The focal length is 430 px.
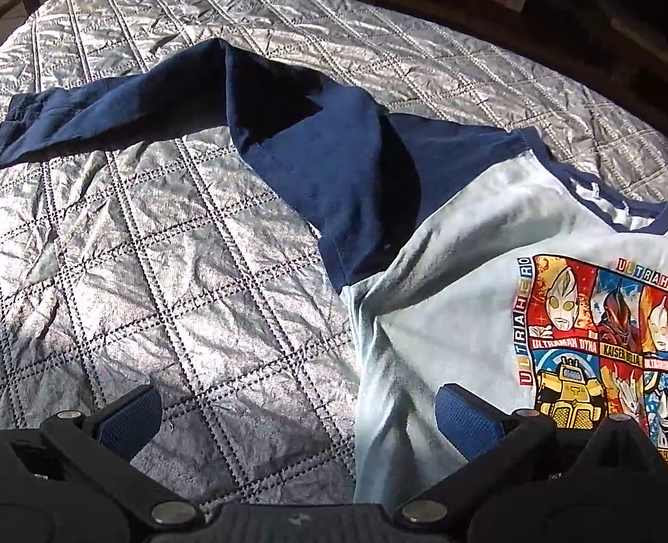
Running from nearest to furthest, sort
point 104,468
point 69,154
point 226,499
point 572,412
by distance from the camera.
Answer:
point 104,468, point 226,499, point 572,412, point 69,154

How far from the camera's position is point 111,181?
0.833 ft

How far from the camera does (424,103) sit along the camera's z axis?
0.335 metres

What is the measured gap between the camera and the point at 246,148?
27.6 cm

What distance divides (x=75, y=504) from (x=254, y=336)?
16.5 cm

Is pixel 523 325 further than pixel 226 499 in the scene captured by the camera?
Yes

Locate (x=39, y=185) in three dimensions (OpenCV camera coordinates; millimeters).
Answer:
(-204, -64, 245)

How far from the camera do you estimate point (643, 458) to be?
6.7 cm

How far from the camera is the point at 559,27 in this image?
0.794 m

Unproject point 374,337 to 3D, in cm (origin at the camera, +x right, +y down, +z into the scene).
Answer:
(2.2, 3.5, 22.7)

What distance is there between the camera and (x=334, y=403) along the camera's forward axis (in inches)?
8.10

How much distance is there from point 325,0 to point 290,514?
0.482 meters

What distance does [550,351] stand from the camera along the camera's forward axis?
9.09 inches

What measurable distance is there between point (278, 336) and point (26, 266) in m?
0.163

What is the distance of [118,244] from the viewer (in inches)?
9.11

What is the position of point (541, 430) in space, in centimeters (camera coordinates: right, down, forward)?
(4.8, 3.5, 8.5)

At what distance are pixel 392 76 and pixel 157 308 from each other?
273mm

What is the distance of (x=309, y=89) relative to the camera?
31.1 centimetres

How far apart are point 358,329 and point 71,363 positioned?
0.157 meters

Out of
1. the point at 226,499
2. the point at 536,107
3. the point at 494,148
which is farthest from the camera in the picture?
the point at 536,107

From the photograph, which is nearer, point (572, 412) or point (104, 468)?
point (104, 468)

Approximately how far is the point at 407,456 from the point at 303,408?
0.057m

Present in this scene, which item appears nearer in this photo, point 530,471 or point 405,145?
point 530,471
